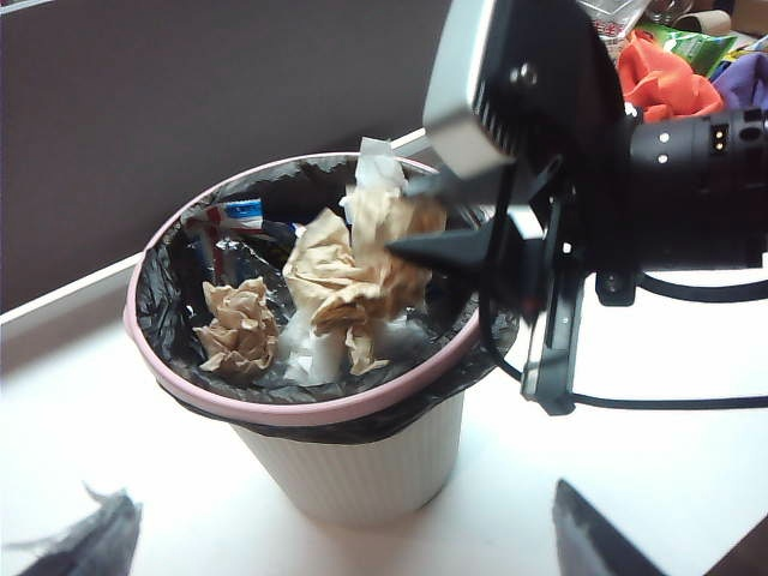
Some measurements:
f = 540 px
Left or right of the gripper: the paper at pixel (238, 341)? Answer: Left!
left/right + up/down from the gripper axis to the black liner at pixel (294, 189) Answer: The gripper should go 76 millimeters to the left and 65 millimeters down.
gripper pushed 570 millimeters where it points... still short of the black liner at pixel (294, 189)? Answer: No.
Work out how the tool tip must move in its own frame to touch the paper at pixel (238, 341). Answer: The fingertips will meet the paper at pixel (238, 341) after a gripper-frame move of 85 millimeters to the left, 105 millimeters down and 203 millimeters forward.
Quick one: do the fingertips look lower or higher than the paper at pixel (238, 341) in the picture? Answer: The fingertips are lower in the picture.
